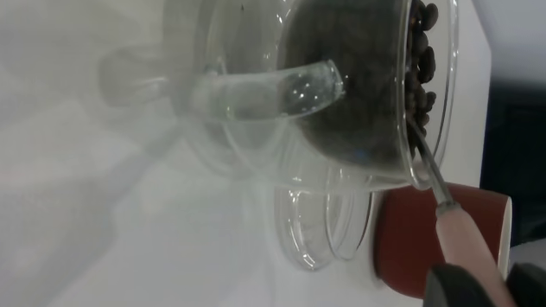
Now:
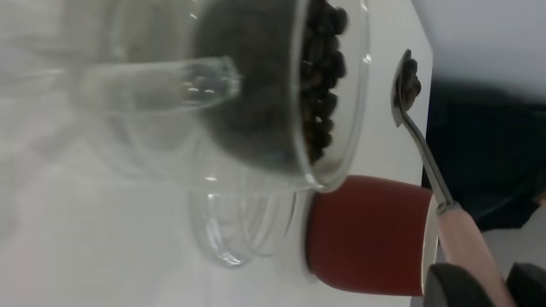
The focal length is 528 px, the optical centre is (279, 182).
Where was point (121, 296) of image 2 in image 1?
[210, 295]
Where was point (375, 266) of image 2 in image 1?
hidden
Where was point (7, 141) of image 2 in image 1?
[119, 145]
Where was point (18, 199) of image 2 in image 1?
[127, 200]
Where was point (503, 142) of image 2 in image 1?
out of view
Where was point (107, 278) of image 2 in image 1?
[199, 277]
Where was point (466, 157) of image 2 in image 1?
[524, 161]
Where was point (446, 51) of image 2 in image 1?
[504, 52]
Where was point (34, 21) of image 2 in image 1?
[144, 30]
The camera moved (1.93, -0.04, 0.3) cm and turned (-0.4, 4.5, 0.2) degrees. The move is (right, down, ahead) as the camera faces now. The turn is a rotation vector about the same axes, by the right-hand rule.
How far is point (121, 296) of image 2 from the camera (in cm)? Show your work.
Same point in image 1: (210, 295)
Lens distortion: small
Corrected for the turn = (210, 295) rotated by (0.4, -4.5, -0.2) degrees = (168, 293)
Parallax in x = 168 - 121 = 47 px
Pixels from centre = 168 - 279 = -111 px
Depth = (focal length * move right - pixels from centre * move ahead) / parallax = (528 * 1.93 - (-111) * 0.3) / 47 = (1019.04 - (-33.3)) / 47 = 1052.34 / 47 = 22.4 cm
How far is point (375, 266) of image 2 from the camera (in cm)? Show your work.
Same point in image 1: hidden, so can't triangulate
Depth ~ 37.8 cm
